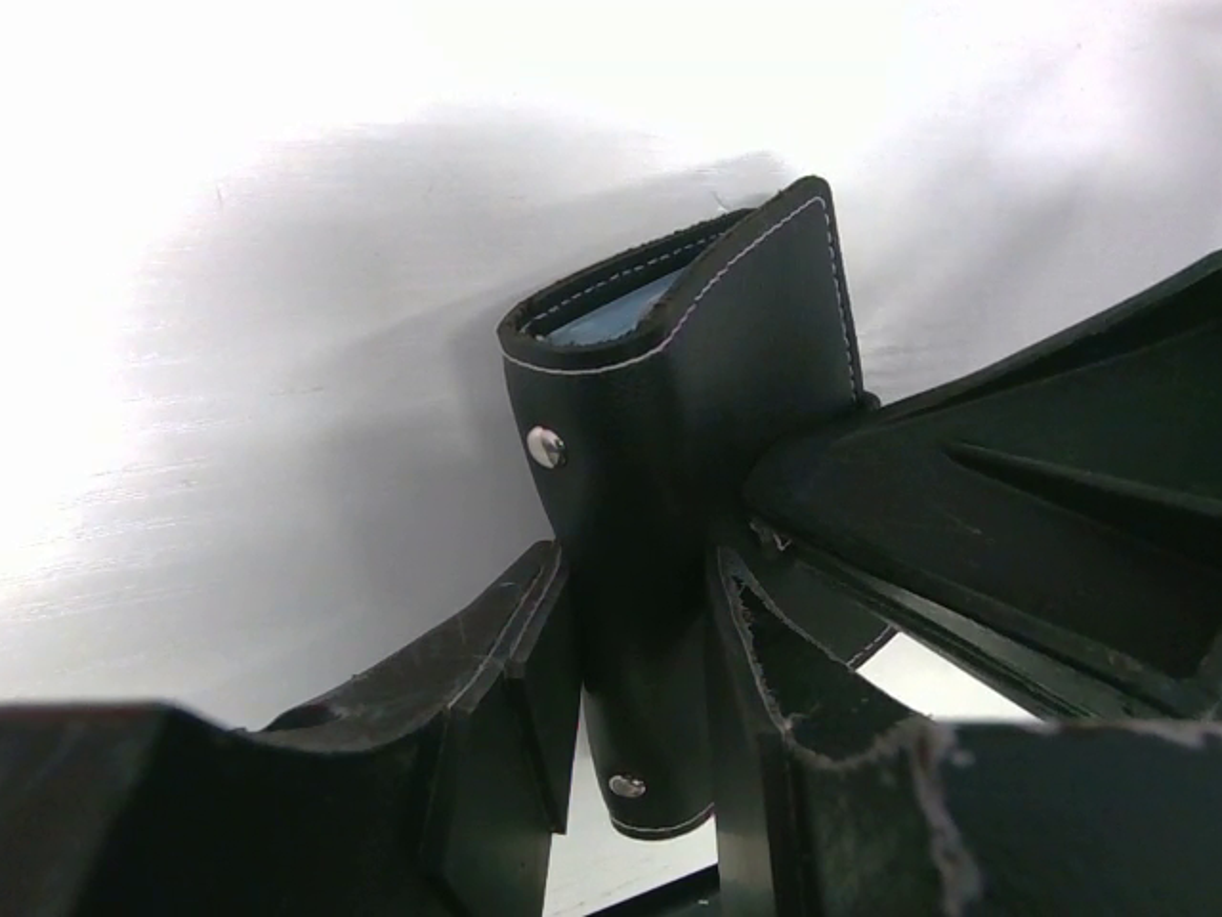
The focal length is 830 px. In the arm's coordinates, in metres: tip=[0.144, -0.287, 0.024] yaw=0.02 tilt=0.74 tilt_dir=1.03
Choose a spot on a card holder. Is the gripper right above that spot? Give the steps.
Card holder: pixel (682, 354)
Going straight down, the gripper lands at: (641, 560)
Offset right in the picture ≈ 0.000 m
Offset up in the picture ≈ 0.039 m
Picture right, in the arm's axes = (cos(yaw), sin(yaw)) = (cos(0.02), sin(0.02)) = (1.000, 0.020)
Picture up, in the arm's axes = (-sin(yaw), cos(yaw)) = (-0.020, 1.000)
Move = offset right × picture right + offset up × picture up = 0.000 × (1.000, 0.020) + 0.039 × (-0.020, 1.000) = (-0.001, 0.039) m
Target = tip + move = (0.144, -0.287) + (-0.001, 0.039) = (0.143, -0.248) m
Distance to move = √((-0.001)² + 0.039²) = 0.039 m
Lined up (within 0.02 m)? 0.039 ≥ 0.02, so no
